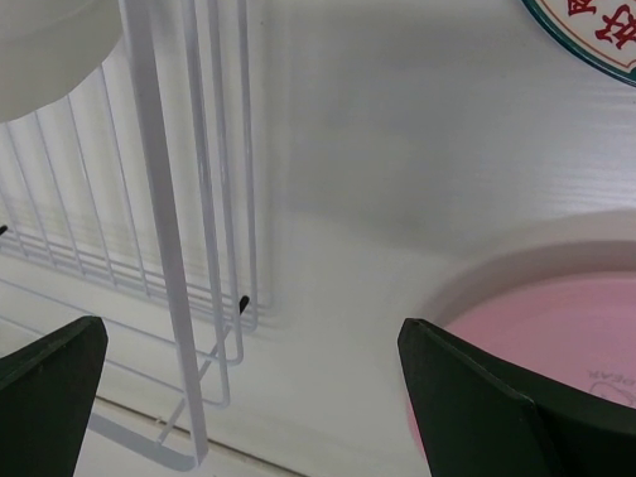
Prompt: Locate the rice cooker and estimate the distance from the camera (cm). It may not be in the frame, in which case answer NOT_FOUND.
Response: NOT_FOUND

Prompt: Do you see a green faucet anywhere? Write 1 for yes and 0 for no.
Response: 0

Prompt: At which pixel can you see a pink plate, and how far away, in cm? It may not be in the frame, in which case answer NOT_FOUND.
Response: (550, 352), 24.3 cm

